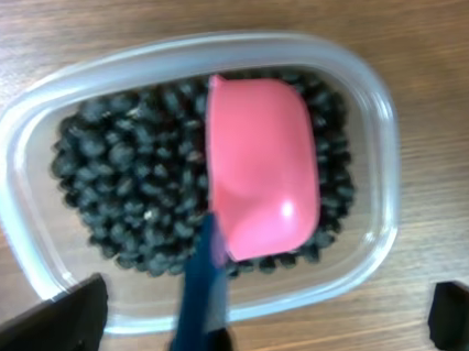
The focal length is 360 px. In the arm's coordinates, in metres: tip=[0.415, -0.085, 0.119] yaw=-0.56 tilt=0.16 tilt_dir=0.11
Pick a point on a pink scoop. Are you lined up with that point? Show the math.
Pink scoop: at (264, 196)
Where the gripper would land: (262, 228)
Error right in the picture: about 0.001 m
Error up in the picture: about 0.011 m
Picture right, in the arm's axes = (cos(yaw), sin(yaw)) = (cos(-0.56), sin(-0.56)) = (0.847, -0.531)
Picture up, in the arm's axes = (-sin(yaw), cos(yaw)) = (0.531, 0.847)
Move = error right * picture right + error up * picture up = 0.001 * (0.847, -0.531) + 0.011 * (0.531, 0.847) = (0.007, 0.009) m
New position = tip + move = (0.415, -0.085) + (0.007, 0.009) = (0.422, -0.076) m
Length of the move = sqrt(0.007^2 + 0.009^2) = 0.011 m
Lined up (within 0.02 m)? 0.011 < 0.02, so yes
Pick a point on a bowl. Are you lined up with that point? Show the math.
Bowl: at (44, 229)
Where the gripper would land: (262, 228)
Error right in the picture: about -0.090 m
Error up in the picture: about -0.011 m
Picture right, in the arm's axes = (cos(yaw), sin(yaw)) = (cos(-0.56), sin(-0.56)) = (0.847, -0.531)
Picture up, in the arm's axes = (-sin(yaw), cos(yaw)) = (0.531, 0.847)
Move = error right * picture right + error up * picture up = -0.090 * (0.847, -0.531) + (-0.011) * (0.531, 0.847) = (-0.082, 0.038) m
New position = tip + move = (0.415, -0.085) + (-0.082, 0.038) = (0.333, -0.047) m
Length of the move = sqrt((-0.082)^2 + 0.038^2) = 0.090 m
Lined up (within 0.02 m)? 0.090 >= 0.02, so no
